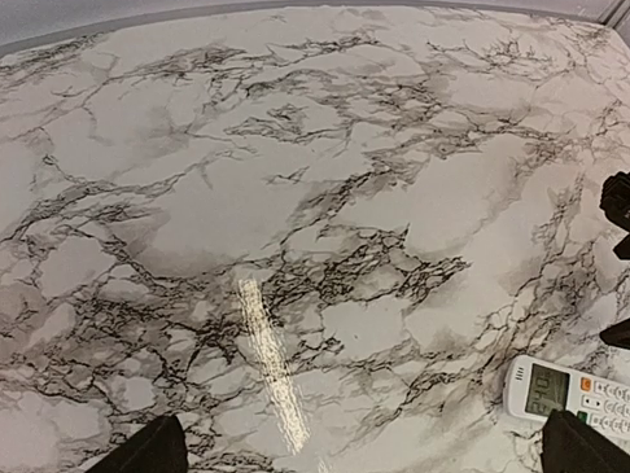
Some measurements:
[INFO] Euclidean point (217, 8)–point (322, 56) (millimeters): 134
[INFO] measured distance point (328, 175) to point (165, 302) (millimeters): 156
[INFO] spatial distance point (517, 233) to point (440, 110) (millimeters): 140
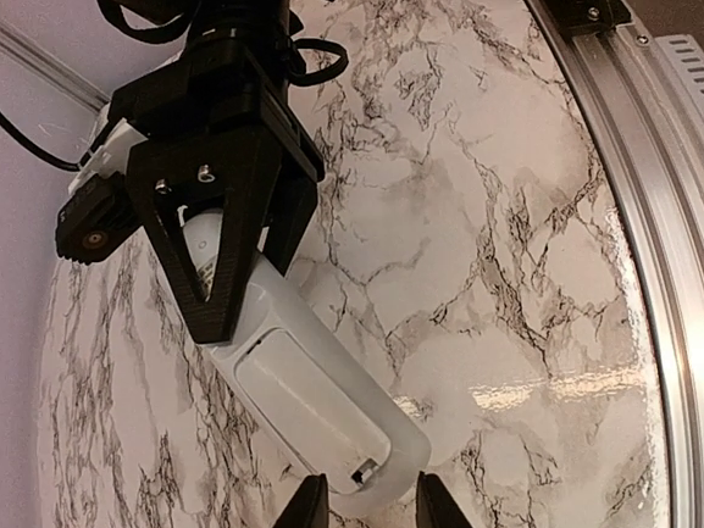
[INFO] Euclidean point (168, 138)–point (214, 190) (millimeters): 30
[INFO] measured distance point (211, 453) to point (460, 487) (millimeters): 199
[INFO] spatial distance point (226, 26) to point (186, 131) (millimeters): 60
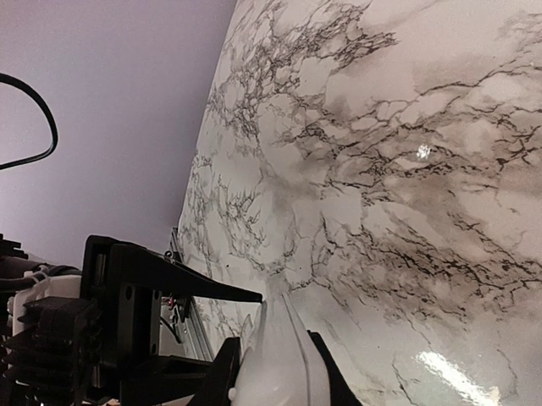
[INFO] Euclidean point (159, 271)–point (262, 244) (millimeters): 153
[INFO] measured distance point (482, 85) to point (173, 255) (millimeters): 675
[INFO] spatial distance point (127, 342) to point (363, 260) (millimeters): 145
